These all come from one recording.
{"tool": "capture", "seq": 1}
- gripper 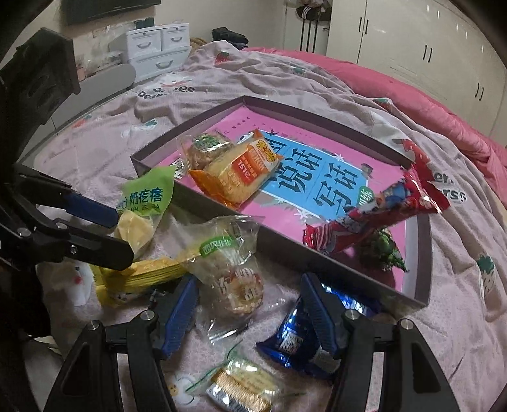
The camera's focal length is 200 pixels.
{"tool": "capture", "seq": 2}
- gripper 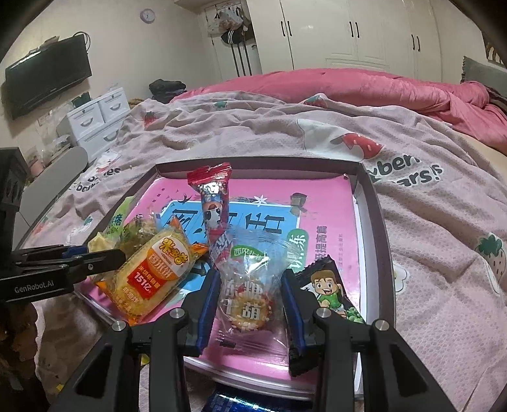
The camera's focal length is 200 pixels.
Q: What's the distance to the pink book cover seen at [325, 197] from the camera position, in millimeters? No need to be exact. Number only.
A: 207
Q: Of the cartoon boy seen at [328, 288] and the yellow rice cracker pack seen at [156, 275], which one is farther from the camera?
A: yellow rice cracker pack
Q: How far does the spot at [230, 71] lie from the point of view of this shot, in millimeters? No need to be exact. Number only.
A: 2718
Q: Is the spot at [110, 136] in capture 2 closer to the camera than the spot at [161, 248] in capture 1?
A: no
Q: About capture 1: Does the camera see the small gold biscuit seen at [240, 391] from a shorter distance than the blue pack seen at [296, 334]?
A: yes
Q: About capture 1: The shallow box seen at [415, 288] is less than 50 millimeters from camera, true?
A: no
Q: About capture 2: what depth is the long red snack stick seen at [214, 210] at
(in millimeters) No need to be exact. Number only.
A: 142
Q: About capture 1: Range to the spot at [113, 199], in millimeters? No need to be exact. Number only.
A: 176
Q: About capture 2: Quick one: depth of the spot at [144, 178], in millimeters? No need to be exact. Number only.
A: 274
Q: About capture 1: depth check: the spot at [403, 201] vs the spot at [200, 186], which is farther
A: spot at [200, 186]
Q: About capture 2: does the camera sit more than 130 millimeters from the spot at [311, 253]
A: yes
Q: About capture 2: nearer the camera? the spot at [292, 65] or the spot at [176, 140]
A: spot at [176, 140]
